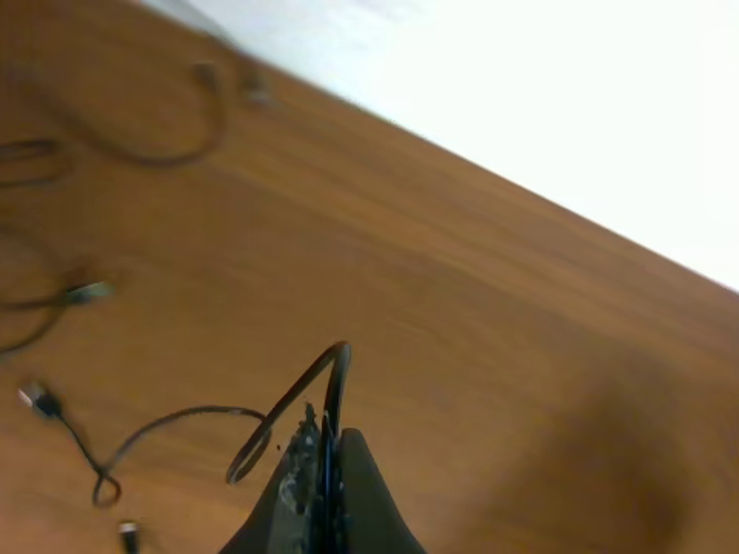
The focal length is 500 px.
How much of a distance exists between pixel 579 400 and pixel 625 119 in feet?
0.96

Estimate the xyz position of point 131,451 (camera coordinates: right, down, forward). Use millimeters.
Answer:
(-179, 131, 363)

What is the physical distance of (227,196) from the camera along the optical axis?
0.47 m

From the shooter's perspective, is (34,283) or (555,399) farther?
(555,399)

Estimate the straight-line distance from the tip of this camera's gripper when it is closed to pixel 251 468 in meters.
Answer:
0.33

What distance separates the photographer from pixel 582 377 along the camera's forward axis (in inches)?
22.03

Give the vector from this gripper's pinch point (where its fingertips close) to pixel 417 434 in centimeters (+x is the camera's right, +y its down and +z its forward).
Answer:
(5.0, 11.0, 36.4)

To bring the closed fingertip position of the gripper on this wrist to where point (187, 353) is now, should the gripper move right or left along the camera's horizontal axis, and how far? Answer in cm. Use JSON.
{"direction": "left", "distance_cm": 14.4}

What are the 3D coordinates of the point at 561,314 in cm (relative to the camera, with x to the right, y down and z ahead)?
(21.6, 4.3, 58.0)

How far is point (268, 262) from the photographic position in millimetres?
461

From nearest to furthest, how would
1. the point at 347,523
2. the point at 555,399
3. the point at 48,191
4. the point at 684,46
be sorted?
the point at 347,523, the point at 48,191, the point at 684,46, the point at 555,399

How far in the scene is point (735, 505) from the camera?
22.87 inches

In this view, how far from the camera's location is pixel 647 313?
2.090ft

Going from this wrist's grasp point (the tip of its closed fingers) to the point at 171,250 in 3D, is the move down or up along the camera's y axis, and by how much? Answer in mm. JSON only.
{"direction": "up", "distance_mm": 58}

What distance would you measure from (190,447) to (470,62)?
435 millimetres

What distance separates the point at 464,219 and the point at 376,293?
152mm

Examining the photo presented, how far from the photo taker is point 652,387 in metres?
0.59

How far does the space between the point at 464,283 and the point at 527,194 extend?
16.8 centimetres

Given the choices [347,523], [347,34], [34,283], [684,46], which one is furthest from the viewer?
[347,34]

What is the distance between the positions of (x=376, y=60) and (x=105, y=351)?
38.2 cm

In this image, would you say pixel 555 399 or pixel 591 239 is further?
pixel 591 239

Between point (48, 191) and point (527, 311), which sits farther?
point (527, 311)

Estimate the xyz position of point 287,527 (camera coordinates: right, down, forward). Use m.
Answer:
(-0.010, 0.030, 0.059)

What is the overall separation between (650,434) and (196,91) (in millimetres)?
611

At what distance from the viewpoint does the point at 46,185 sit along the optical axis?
1.330 feet

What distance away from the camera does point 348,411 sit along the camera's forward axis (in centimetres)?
44.1

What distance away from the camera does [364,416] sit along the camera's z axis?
1.458 ft
